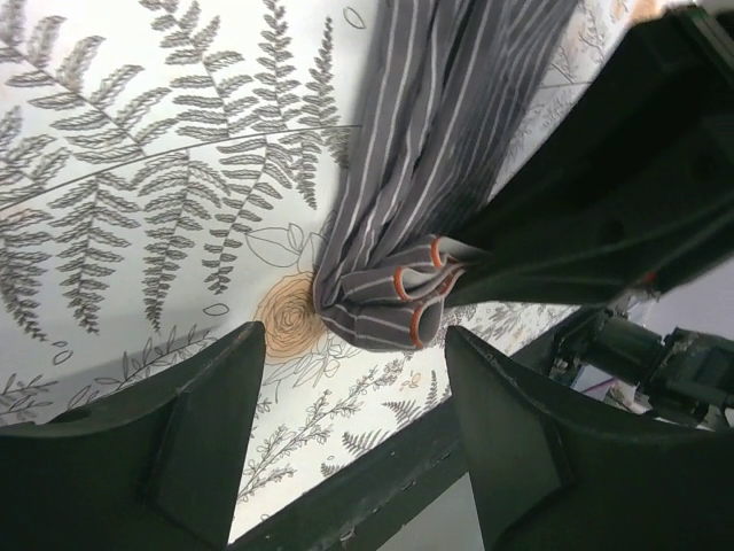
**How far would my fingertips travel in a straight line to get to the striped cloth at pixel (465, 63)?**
0.108 metres.

